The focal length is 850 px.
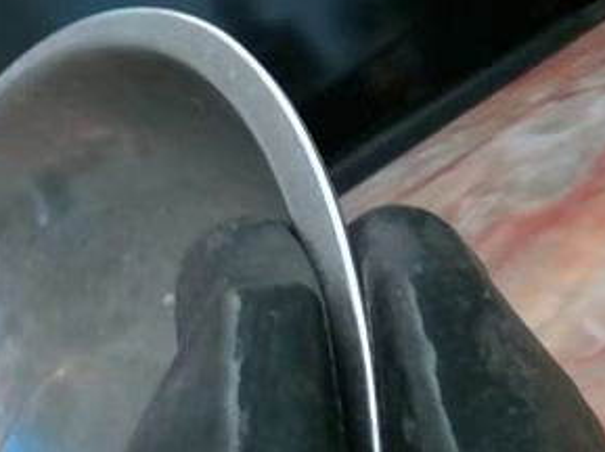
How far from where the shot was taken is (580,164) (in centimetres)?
59.9

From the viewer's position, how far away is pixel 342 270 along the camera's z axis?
0.263 ft

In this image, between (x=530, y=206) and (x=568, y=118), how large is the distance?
0.17 m

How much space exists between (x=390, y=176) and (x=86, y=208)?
2.316 ft

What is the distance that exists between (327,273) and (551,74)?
33.53 inches

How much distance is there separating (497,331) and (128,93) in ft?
0.33

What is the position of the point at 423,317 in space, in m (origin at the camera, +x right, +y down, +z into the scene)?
(0.010, 0.008, 0.070)

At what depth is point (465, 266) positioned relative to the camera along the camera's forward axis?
0.260 ft

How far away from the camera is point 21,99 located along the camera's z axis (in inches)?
6.86

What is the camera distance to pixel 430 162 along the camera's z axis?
0.85 m

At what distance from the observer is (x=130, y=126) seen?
15.8 cm

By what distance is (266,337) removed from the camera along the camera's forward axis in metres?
0.07

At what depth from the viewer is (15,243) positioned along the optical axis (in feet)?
0.62

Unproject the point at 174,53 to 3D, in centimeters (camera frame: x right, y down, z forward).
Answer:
(-1.9, -2.5, 12.5)

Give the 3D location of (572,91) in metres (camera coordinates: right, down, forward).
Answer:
(0.247, -0.122, 0.785)

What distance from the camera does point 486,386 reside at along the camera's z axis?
6.4 cm
